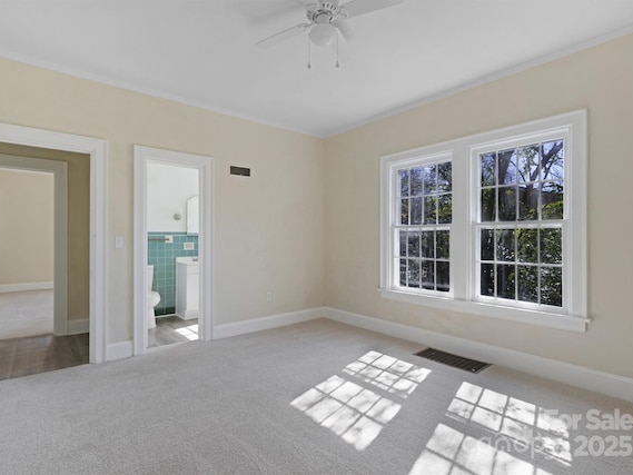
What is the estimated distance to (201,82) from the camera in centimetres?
360

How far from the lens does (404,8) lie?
2476mm

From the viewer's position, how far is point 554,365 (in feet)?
10.3

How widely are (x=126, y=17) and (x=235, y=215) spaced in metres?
2.39

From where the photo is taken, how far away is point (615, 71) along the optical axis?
114 inches

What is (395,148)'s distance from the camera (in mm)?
4457

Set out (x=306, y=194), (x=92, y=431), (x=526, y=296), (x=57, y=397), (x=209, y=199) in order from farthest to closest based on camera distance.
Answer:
(x=306, y=194), (x=209, y=199), (x=526, y=296), (x=57, y=397), (x=92, y=431)

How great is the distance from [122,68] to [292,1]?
1866 mm

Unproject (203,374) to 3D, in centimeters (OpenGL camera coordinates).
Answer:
(-104, -124, -320)

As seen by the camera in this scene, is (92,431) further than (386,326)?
No

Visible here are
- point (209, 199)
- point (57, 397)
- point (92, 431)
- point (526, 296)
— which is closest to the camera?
point (92, 431)

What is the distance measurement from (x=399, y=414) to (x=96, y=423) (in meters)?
2.07

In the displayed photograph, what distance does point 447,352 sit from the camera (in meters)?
3.87

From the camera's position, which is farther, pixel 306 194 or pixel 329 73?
pixel 306 194

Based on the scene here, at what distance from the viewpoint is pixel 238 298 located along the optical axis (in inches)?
178

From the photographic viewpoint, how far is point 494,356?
3.53 meters

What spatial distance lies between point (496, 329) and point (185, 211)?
4.82 m

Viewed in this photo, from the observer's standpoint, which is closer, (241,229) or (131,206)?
(131,206)

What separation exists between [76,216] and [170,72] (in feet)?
8.50

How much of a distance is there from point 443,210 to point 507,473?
8.73 ft

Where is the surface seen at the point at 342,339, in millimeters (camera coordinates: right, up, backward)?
(302, -1231, -4297)

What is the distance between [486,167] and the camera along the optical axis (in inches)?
146

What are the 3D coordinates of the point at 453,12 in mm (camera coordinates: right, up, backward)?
(956, 1576, -2539)
